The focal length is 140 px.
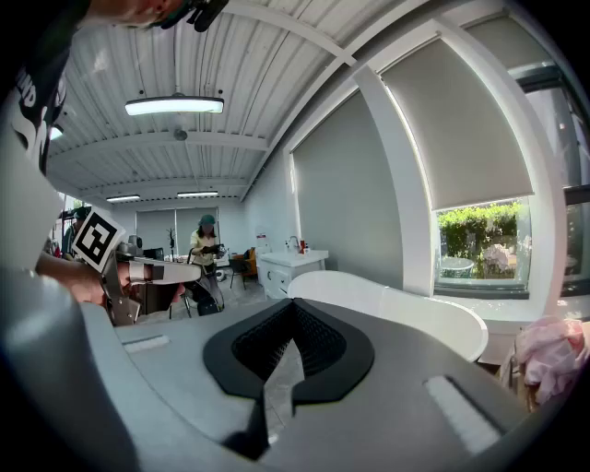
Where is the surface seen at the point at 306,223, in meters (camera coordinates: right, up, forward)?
(0.163, 0.114, 2.137)

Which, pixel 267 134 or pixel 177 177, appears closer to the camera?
pixel 267 134

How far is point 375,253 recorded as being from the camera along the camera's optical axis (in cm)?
119.8

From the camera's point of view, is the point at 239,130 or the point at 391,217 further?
the point at 239,130

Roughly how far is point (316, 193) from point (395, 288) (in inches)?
58.00

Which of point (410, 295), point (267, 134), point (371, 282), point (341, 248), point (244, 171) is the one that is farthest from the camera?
point (244, 171)

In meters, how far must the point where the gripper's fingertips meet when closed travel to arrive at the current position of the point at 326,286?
1.221

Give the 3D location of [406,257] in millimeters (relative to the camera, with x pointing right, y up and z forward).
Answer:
(786, -192, 827)

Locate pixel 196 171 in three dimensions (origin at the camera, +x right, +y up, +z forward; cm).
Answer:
(-255.9, 152.1, 296.4)

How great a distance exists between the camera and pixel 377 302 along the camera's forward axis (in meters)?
0.943

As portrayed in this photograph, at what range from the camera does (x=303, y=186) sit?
2.122 m

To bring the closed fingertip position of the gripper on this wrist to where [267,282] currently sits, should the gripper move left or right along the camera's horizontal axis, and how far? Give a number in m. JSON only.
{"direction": "left", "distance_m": 0.412}

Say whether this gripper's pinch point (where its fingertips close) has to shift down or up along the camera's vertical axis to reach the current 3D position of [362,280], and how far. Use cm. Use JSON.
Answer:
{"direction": "down", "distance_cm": 38.4}

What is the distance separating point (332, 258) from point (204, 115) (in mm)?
2731

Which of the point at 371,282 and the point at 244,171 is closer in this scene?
the point at 371,282

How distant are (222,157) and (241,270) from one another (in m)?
2.561

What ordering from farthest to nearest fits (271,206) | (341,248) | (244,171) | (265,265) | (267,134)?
(244,171), (271,206), (267,134), (265,265), (341,248)

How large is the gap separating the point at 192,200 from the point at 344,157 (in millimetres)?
4891

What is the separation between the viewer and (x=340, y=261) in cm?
158.8

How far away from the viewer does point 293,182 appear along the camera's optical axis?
91.66 inches

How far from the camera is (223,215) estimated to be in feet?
15.043

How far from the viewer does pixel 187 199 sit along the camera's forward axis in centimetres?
397.2

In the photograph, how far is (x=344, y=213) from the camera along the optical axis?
1.503m

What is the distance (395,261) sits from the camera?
1037 mm

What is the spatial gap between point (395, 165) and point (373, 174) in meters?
0.320

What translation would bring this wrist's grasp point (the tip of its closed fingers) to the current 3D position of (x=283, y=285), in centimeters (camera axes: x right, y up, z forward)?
(-13.4, -55.8, 137.9)

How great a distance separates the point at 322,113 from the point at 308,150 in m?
0.578
